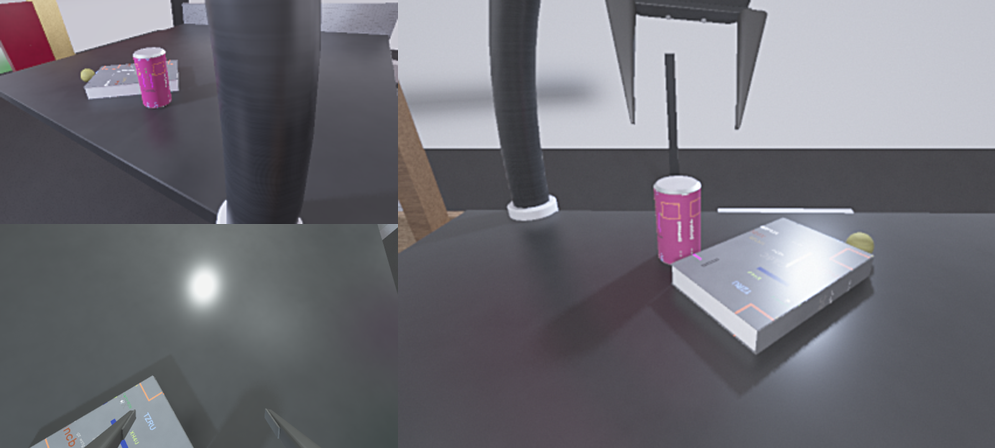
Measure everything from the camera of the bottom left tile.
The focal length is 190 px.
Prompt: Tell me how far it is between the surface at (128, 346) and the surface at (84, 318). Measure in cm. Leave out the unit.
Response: 10.9

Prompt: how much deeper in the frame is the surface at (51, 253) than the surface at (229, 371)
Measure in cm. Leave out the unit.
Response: 6.0

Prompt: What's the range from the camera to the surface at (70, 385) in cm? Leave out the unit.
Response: 34.2

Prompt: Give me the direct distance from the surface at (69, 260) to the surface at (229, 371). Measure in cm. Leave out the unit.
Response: 43.2

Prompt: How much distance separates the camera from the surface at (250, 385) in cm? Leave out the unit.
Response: 37.0

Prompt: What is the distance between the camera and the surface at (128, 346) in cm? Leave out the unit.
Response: 37.6

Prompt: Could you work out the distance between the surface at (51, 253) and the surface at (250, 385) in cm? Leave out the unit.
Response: 52.6

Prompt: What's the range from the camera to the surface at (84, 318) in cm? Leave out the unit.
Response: 38.8

